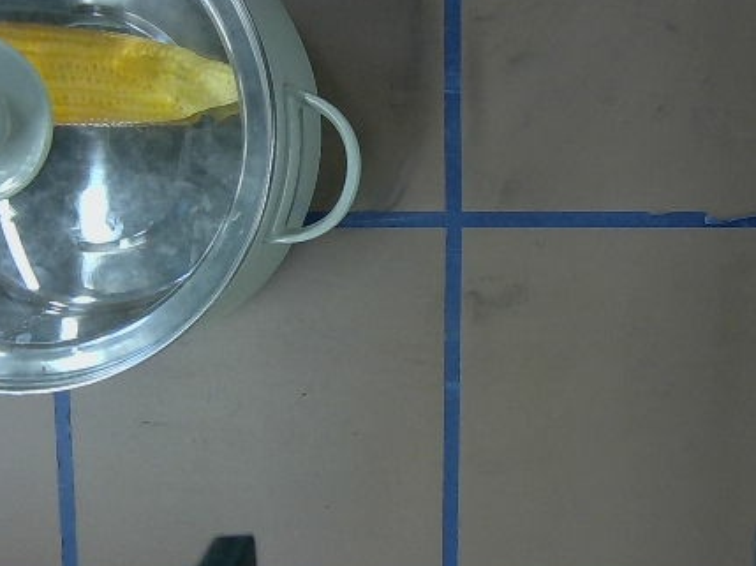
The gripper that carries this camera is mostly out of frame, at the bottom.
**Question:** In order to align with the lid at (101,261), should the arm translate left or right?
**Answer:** left

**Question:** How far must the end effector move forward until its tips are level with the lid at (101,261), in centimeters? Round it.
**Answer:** 25 cm

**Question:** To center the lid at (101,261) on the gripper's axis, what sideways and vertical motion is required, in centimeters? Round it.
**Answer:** left 18 cm, up 3 cm

